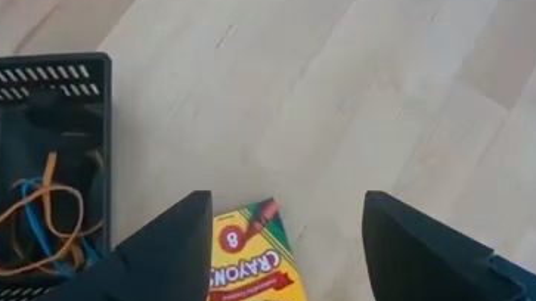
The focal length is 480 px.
closest to end effector among the yellow-green crayon box seen at column 260, row 294 and the black basket seen at column 25, row 199 - the yellow-green crayon box
